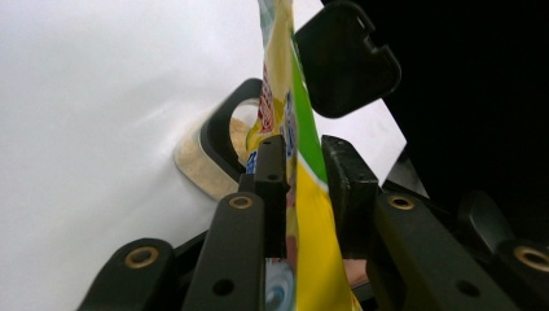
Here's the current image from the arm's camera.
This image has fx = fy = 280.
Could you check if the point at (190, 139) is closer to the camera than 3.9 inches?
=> no
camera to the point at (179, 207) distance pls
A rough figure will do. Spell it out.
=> ten inches
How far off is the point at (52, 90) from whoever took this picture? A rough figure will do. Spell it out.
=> eight inches
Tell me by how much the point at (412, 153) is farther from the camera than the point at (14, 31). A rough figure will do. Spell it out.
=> forty-eight inches
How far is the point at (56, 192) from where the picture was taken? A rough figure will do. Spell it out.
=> eight inches
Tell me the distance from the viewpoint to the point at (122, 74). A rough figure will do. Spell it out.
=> nine inches
